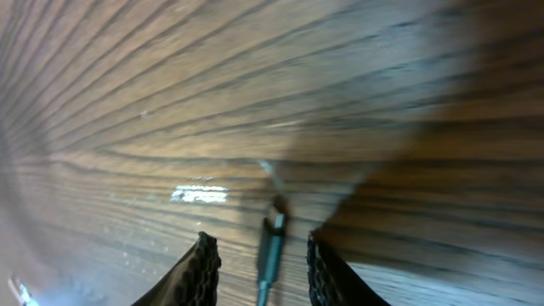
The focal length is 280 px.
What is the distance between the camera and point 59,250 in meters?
0.309

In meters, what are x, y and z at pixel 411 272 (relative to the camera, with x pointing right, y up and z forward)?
(0.043, -0.037, 0.084)

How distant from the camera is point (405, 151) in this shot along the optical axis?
69mm

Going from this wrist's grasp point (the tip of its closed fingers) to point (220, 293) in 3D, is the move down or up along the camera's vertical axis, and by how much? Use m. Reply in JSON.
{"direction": "down", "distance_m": 0.044}

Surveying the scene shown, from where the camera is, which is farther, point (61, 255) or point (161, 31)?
point (61, 255)

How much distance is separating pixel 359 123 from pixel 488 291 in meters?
0.058

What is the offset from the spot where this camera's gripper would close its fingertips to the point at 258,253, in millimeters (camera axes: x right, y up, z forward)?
(-4, -8, 22)

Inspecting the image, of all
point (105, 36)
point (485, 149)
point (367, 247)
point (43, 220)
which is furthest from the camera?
point (43, 220)

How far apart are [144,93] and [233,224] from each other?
2.61 inches

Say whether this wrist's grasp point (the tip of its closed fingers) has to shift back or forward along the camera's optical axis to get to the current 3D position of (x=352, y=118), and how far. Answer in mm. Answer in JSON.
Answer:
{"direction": "back", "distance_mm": 22}

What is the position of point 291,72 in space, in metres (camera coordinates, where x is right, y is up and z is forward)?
(0.006, 0.022, 0.076)

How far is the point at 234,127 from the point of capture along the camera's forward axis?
9.5 centimetres

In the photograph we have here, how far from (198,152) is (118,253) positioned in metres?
0.156

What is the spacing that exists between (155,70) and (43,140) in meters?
0.148

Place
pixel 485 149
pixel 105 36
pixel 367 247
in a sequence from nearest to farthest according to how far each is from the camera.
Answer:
pixel 485 149, pixel 367 247, pixel 105 36

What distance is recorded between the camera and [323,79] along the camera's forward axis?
0.072m

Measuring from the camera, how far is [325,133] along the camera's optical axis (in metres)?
0.079

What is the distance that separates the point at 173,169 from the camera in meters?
0.125

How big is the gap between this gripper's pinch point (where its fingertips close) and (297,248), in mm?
15

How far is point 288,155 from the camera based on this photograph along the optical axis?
0.089 metres

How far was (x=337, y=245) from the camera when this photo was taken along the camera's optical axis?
0.094 metres

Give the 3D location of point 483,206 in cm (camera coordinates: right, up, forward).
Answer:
(5.1, -1.3, 6.5)

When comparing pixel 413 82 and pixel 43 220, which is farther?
pixel 43 220

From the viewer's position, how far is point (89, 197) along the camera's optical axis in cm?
19.2

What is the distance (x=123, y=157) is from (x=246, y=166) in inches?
3.18

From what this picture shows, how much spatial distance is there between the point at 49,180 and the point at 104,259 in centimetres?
8.1

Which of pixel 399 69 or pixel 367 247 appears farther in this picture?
pixel 367 247
